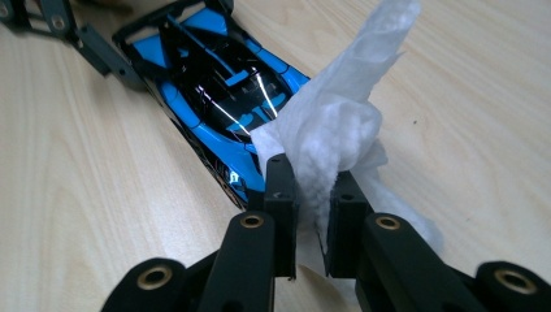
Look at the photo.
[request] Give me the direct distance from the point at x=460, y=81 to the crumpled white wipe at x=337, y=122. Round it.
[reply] ~13 cm.
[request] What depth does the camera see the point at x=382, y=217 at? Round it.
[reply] ~7 cm.
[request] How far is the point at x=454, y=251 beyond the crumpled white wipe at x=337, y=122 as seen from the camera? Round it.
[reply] ~3 cm.
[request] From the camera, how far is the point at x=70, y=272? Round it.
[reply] ~12 cm.
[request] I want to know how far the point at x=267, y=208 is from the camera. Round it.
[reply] ~7 cm.
